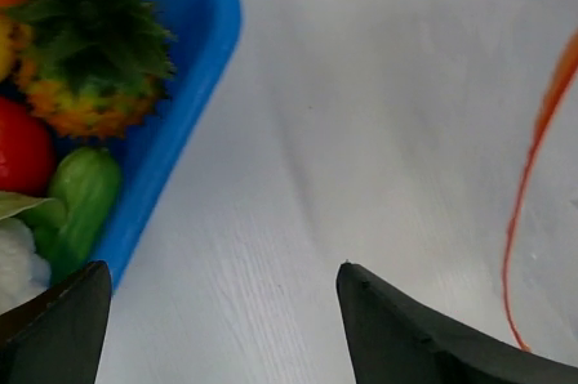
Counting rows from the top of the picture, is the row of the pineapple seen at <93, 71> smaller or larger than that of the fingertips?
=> Smaller
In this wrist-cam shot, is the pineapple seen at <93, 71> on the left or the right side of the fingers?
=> Left
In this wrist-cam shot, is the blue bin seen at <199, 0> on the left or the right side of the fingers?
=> Left
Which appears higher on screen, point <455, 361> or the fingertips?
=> The fingertips
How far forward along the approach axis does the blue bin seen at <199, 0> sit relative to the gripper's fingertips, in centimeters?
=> 20.3 cm
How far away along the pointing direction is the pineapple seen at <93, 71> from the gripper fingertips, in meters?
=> 0.164 m
